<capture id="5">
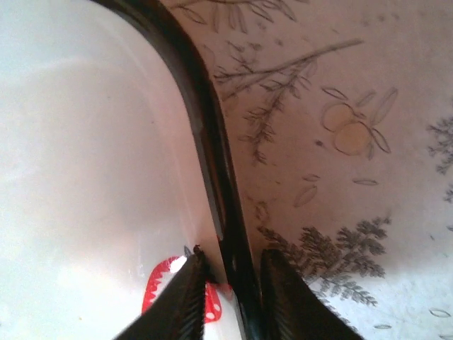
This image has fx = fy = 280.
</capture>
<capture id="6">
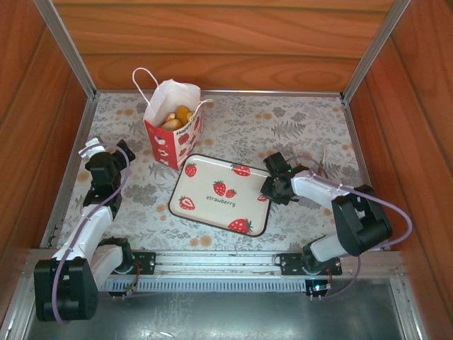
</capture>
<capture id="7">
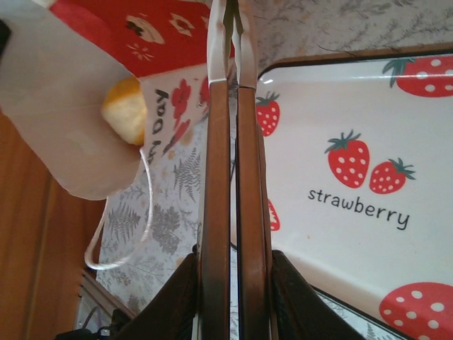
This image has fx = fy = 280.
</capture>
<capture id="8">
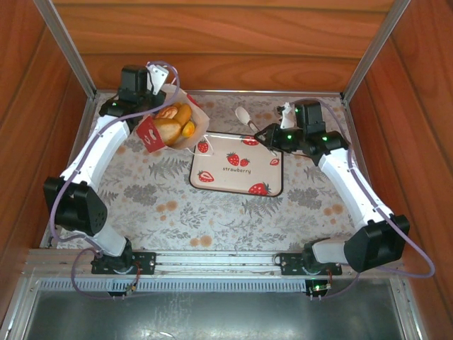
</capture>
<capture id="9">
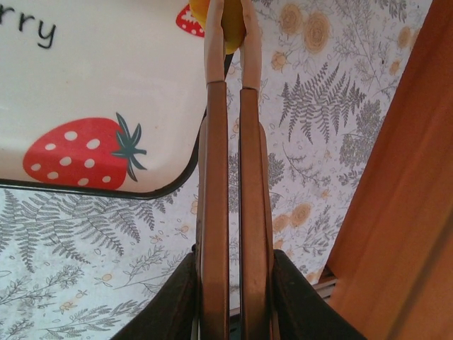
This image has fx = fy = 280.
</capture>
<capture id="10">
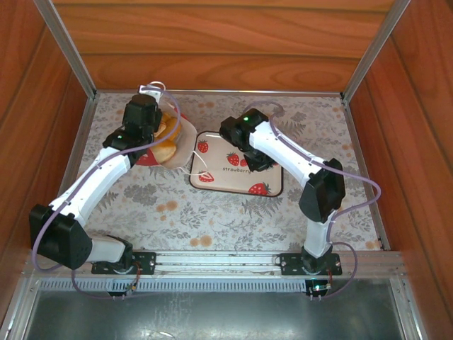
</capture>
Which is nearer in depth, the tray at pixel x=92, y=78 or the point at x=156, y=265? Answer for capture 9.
The tray at pixel x=92, y=78.
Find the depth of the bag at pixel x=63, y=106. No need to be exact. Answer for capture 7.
0.37 m.
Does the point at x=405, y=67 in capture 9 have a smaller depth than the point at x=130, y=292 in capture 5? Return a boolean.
False
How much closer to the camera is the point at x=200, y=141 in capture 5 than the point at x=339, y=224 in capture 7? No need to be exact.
0.22 m.
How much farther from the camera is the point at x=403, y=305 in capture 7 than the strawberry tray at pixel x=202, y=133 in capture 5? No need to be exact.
0.17 m.
